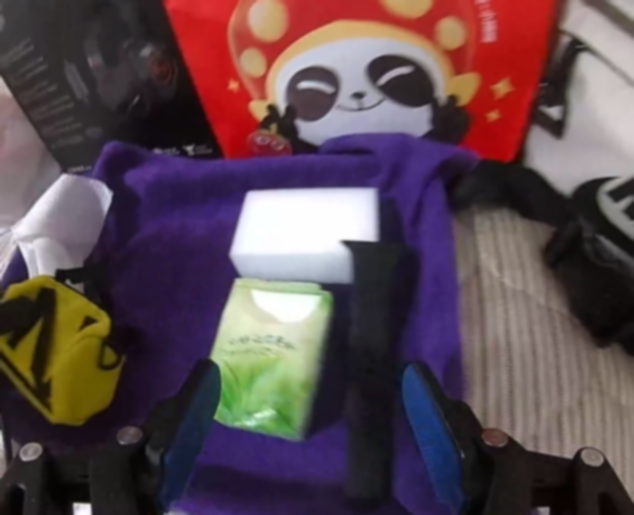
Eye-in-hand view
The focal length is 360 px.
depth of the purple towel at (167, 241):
24.4 cm
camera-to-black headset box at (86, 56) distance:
20.2 cm
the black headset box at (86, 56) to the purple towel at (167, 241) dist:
16.9 cm
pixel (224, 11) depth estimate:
17.2 cm
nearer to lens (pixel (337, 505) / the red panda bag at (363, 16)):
pixel (337, 505)
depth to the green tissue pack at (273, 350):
16.1 cm
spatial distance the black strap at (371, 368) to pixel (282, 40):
19.1 cm
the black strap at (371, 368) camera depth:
16.9 cm
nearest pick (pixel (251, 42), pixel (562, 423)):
pixel (562, 423)
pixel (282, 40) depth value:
18.3 cm
